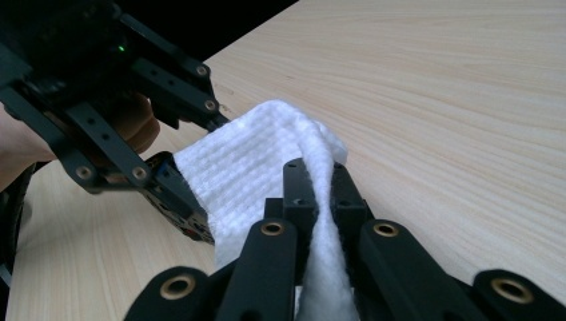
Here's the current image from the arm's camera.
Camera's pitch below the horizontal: 40°
